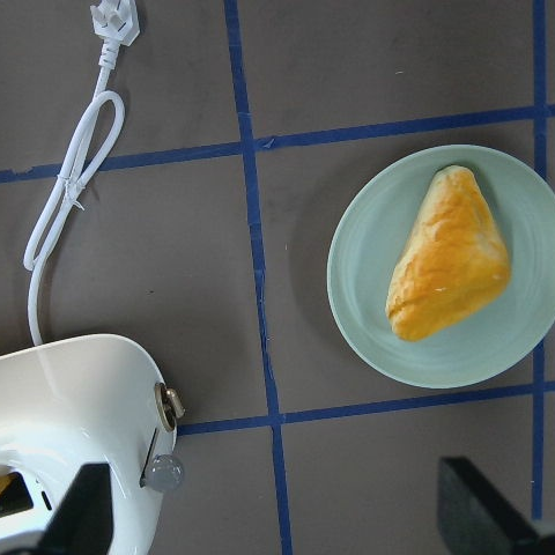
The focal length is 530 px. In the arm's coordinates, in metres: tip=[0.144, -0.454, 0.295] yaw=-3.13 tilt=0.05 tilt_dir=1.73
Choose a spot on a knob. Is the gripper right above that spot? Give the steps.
Knob: at (164, 472)
Spot straight below the gripper: (243, 294)
Error right in the image ≈ -0.054 m
Error up in the image ≈ -0.083 m
Image right, in the arm's axes = (cos(yaw), sin(yaw)) = (cos(-3.13), sin(-3.13)) = (-1.000, -0.012)
Image up, in the arm's axes = (-sin(yaw), cos(yaw)) = (0.012, -1.000)
Move = error right × image right + error up × image up = -0.054 × (-1.000, -0.012) + (-0.083) × (0.012, -1.000) = (0.053, 0.084) m
Target = tip + move = (0.144, -0.454) + (0.053, 0.084) = (0.197, -0.370) m
Distance to move = √(0.053² + 0.084²) = 0.099 m
Lined up (within 0.02 m)? 0.099 ≥ 0.02, so no
